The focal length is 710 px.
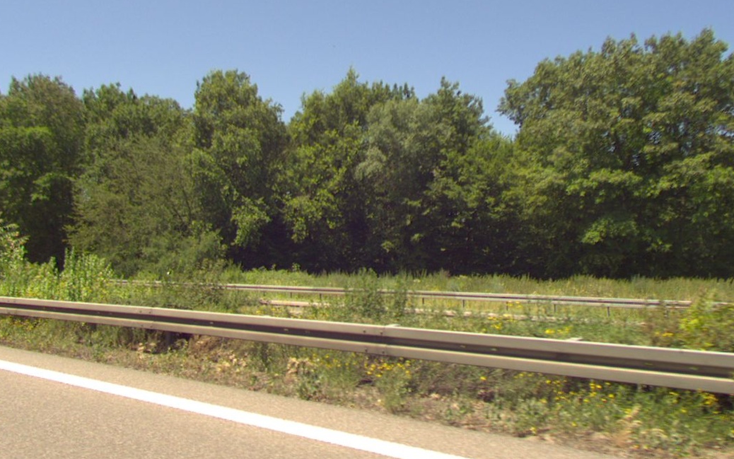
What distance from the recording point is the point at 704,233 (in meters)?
51.2

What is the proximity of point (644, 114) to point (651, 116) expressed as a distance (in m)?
2.71

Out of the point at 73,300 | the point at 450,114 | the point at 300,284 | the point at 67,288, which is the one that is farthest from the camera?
the point at 450,114

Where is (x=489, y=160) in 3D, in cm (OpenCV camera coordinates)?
(967, -529, 5731)

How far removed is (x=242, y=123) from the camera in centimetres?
5446

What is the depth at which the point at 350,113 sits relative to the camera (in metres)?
58.6

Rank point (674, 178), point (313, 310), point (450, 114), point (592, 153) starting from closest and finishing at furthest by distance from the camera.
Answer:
point (313, 310), point (674, 178), point (592, 153), point (450, 114)

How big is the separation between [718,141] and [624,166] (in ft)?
23.9

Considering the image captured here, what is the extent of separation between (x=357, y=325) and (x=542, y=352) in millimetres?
1987

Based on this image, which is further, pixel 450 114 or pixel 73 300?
pixel 450 114

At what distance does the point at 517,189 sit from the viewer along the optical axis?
52430 millimetres

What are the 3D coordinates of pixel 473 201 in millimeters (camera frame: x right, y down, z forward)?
(7834, -2029, 53710)

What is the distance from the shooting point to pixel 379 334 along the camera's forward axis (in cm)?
730

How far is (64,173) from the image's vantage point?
6047cm

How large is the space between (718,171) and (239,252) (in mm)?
34500

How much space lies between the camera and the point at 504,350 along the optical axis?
6.50 meters

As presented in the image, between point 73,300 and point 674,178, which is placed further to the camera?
point 674,178

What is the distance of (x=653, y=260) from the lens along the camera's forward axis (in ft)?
180

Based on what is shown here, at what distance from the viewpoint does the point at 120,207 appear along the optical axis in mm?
54828

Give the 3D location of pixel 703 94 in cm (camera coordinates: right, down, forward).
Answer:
(2314, -905, 5105)

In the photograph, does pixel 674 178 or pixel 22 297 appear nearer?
pixel 22 297

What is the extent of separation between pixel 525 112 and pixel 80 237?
38.0m

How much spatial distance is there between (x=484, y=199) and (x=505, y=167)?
3.57 metres
